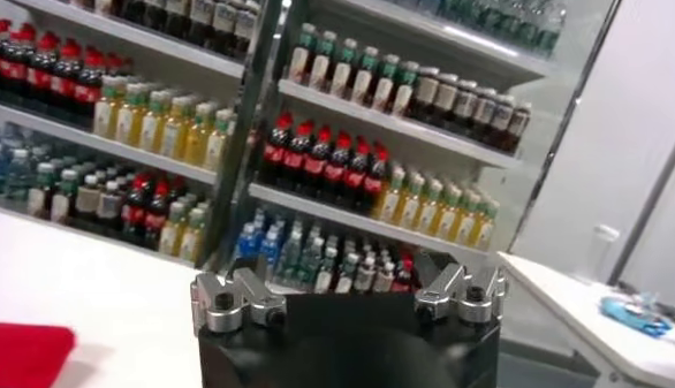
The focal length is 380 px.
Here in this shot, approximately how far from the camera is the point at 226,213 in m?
1.22

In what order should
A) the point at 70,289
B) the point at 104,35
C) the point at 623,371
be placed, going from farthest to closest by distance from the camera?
the point at 104,35 → the point at 623,371 → the point at 70,289

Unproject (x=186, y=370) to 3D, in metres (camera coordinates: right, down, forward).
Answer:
(-0.140, 0.163, 0.354)

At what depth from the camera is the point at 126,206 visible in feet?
4.22

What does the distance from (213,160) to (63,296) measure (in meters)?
0.91

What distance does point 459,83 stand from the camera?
1.27 metres

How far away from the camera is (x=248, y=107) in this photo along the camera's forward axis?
1150 millimetres

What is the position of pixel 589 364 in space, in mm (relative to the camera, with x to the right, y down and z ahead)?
(1509, 1020, 2195)

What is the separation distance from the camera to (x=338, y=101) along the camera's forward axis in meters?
1.25

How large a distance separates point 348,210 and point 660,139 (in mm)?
1750

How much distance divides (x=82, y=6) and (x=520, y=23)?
1384 mm

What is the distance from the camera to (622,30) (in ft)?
5.80

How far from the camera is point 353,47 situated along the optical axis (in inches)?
48.72

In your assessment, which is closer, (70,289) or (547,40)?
(70,289)

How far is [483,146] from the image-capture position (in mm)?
1322

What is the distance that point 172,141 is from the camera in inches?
49.69

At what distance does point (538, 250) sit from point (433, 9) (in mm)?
1407

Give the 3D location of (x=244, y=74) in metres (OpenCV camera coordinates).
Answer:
(-0.269, -0.348, 1.125)

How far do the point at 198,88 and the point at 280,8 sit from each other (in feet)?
2.00

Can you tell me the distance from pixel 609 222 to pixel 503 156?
1137 millimetres

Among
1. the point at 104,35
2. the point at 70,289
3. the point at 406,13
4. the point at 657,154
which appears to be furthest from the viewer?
the point at 657,154

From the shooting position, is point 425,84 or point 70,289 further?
point 425,84

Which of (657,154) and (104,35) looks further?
(657,154)
